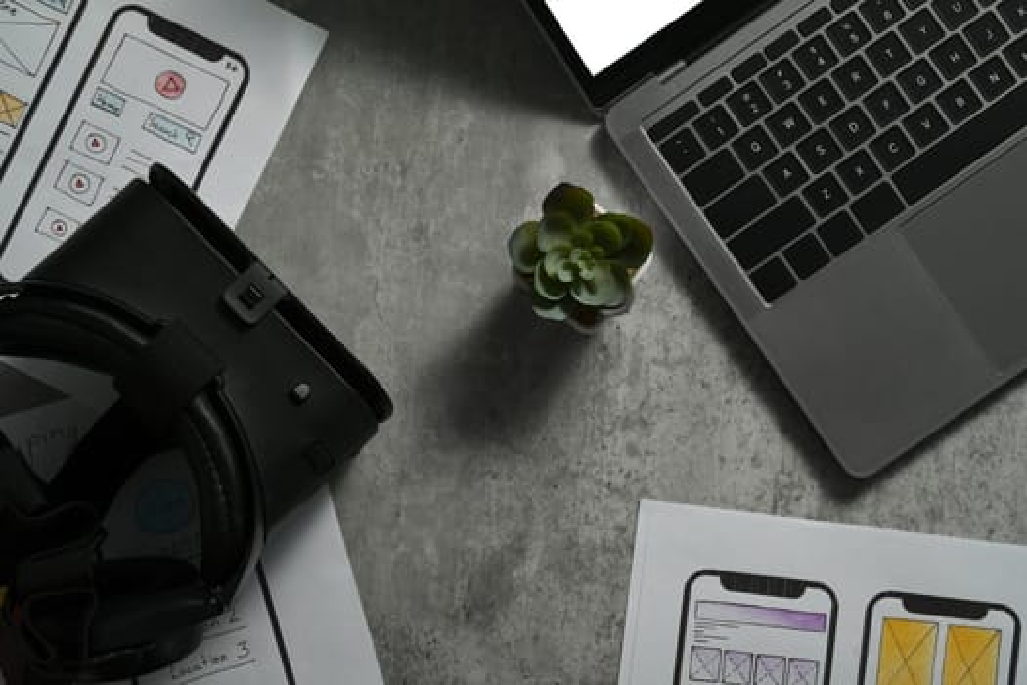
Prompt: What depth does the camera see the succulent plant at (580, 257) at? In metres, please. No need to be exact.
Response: About 0.87 m.

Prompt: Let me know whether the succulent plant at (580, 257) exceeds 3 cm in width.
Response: Yes.

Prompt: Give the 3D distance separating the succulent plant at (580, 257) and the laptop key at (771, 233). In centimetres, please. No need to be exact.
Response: About 10 cm.

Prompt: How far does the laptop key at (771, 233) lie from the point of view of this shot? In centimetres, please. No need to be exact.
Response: About 90 cm.

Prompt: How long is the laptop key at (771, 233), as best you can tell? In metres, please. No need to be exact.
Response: About 0.04 m.

